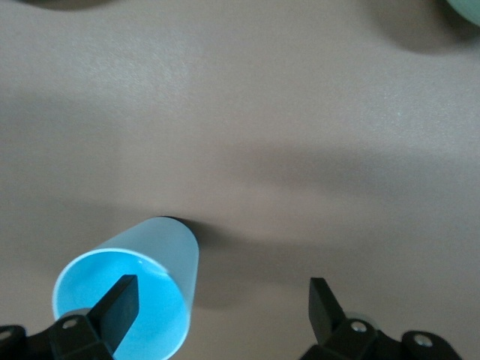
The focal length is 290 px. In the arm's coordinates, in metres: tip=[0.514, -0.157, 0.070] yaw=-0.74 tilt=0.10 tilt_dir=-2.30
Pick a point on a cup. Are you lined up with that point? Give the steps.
Cup: pixel (157, 250)
Going straight down, the gripper lands at: (229, 240)
Error right in the image ~ -0.038 m
Error up in the image ~ 0.024 m, after correcting for the viewing angle (in raw pixels, the point is below the landing spot)
Image right, in the arm's axes = (cos(yaw), sin(yaw)) = (cos(-0.74), sin(-0.74)) = (0.738, -0.674)
Image up, in the arm's axes = (-sin(yaw), cos(yaw)) = (0.674, 0.738)
Move = error right * image right + error up * image up = -0.038 * (0.738, -0.674) + 0.024 * (0.674, 0.738) = (-0.012, 0.043) m
New position = tip + move = (0.514, -0.157) + (-0.012, 0.043) = (0.502, -0.114) m
Distance to move = sqrt((-0.012)**2 + 0.043**2) = 0.045 m
Lined up (within 0.02 m)? 0.045 >= 0.02, so no
